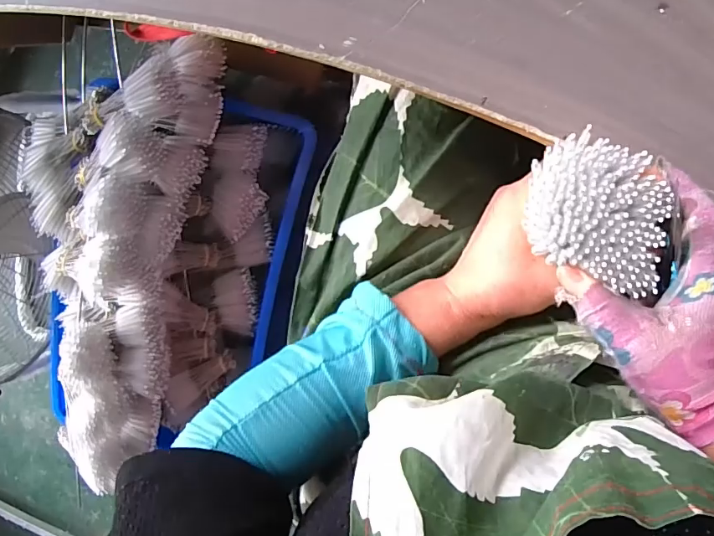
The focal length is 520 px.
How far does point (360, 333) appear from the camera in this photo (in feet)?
0.98

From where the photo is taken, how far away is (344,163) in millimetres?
391

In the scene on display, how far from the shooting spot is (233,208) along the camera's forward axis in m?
0.69

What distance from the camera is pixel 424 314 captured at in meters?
0.30

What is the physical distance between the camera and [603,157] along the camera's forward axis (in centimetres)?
22.9

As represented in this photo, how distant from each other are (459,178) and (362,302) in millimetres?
122

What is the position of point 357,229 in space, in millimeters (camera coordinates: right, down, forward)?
(0, -28, 373)

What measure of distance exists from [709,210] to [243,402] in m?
0.27

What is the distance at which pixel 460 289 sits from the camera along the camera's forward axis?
0.30m

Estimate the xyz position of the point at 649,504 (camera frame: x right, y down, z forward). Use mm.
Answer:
(85, 70, 122)

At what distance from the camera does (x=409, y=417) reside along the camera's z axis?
0.20 meters

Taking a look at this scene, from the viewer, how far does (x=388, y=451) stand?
19.3 cm

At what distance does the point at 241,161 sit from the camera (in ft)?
2.27

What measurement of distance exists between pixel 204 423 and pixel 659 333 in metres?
0.26

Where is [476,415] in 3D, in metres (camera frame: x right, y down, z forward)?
(0.048, 0.061, 0.201)
